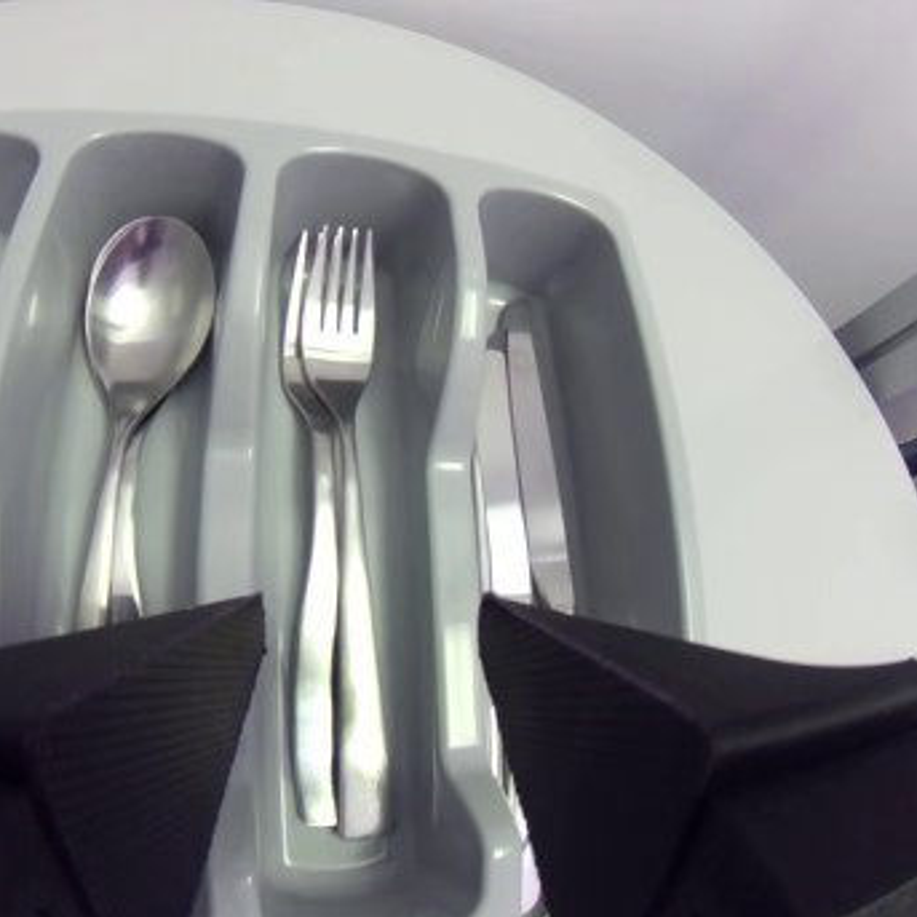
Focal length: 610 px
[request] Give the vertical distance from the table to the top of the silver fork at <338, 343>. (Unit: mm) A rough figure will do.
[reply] 26
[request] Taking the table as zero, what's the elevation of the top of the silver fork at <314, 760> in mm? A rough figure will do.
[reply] 22
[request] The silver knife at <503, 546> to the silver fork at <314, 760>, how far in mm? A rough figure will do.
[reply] 92
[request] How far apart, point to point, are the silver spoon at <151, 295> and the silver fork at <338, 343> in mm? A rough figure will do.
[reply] 63
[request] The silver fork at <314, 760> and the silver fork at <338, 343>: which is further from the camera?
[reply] silver fork at <338, 343>
